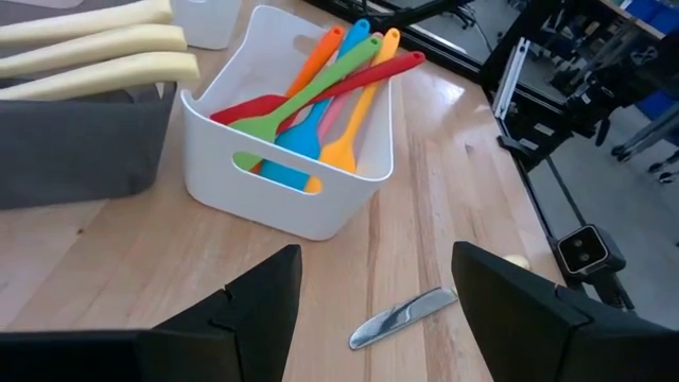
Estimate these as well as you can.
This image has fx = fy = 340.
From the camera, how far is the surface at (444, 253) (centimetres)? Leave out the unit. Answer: 31.5
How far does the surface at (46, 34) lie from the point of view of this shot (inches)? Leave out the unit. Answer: 7.8
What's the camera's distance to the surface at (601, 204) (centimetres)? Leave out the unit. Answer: 235.3
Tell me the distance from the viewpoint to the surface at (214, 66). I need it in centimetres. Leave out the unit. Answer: 36.7
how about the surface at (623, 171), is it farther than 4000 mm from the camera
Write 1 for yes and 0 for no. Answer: 0
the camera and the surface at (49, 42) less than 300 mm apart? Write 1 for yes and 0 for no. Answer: 1
